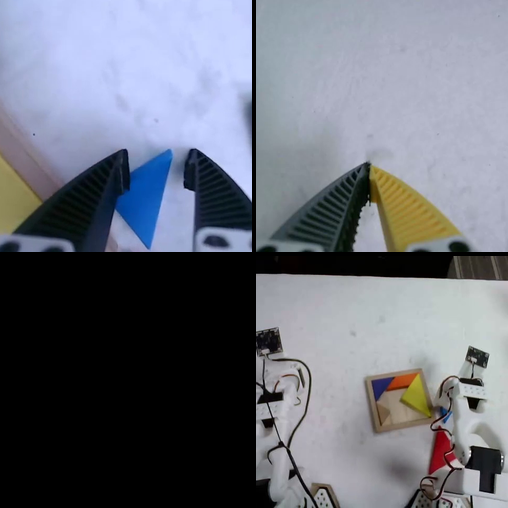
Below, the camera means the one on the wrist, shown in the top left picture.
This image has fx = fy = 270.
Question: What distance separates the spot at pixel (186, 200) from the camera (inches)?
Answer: 5.6in

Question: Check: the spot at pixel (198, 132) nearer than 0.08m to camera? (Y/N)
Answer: N

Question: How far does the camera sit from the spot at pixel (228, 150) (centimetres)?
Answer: 12.9cm

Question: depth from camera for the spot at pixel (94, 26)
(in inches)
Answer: 4.7in

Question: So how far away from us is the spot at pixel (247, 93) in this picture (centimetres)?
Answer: 11.9cm

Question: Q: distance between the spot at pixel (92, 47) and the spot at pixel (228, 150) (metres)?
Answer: 0.080m

